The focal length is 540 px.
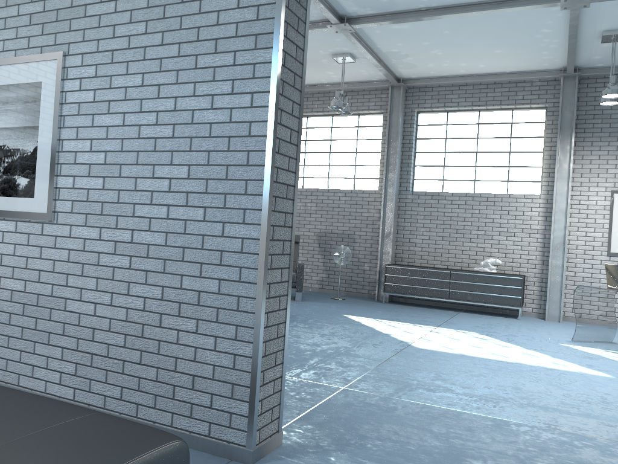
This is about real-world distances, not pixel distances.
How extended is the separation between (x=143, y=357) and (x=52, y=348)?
2.28 feet

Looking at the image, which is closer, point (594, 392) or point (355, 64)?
point (594, 392)

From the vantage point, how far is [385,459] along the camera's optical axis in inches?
108

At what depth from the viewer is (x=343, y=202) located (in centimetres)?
1024

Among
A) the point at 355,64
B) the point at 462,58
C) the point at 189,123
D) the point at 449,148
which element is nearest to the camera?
the point at 189,123

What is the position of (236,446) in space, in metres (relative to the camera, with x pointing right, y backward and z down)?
(-0.35, -2.62, 1.05)

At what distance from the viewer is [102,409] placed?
118 inches

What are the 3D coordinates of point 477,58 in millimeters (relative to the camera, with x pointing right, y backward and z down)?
(2598, -8274, -2682)

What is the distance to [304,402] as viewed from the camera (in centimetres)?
358

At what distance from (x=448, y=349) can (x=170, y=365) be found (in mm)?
3664

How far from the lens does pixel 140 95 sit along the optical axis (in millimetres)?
2944

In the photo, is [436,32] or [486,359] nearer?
[486,359]

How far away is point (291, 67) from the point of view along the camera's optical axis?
272 centimetres

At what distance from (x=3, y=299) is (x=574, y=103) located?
8224 mm

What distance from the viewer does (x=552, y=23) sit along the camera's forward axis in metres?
6.81

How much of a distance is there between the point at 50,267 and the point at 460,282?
6899 millimetres

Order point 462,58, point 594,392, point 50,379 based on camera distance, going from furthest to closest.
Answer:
point 462,58, point 594,392, point 50,379

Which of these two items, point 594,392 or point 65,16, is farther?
point 594,392

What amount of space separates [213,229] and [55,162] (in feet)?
3.92

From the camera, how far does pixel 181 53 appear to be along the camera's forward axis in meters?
2.83

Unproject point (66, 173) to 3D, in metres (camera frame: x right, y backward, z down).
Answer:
(-1.43, -3.16, -0.35)

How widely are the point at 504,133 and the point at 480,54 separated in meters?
1.70

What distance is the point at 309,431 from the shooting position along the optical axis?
3.06 metres
